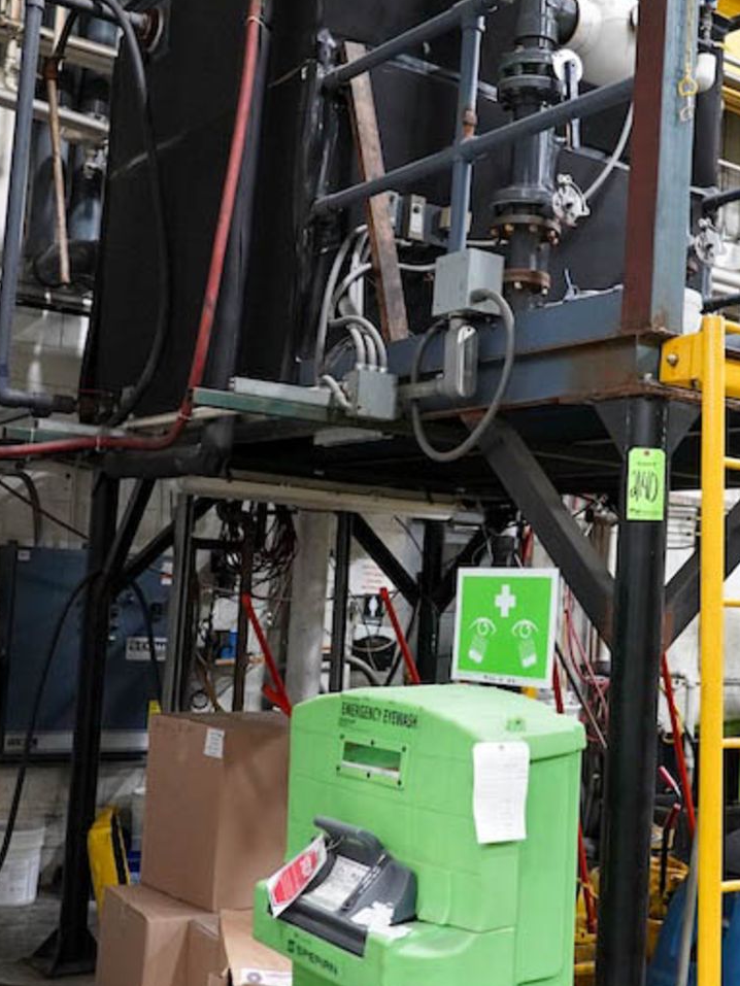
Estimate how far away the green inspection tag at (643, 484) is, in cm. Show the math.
Edge pixels: (645, 447), (645, 522)
Actual size ≈ 17.1 cm
Apparent size = 522 − 447 = 75 px
Focal length ≈ 1260 px
Depth = focal length × actual size ÷ apparent size = 1260 × 17.1 ÷ 75 = 287.3 cm
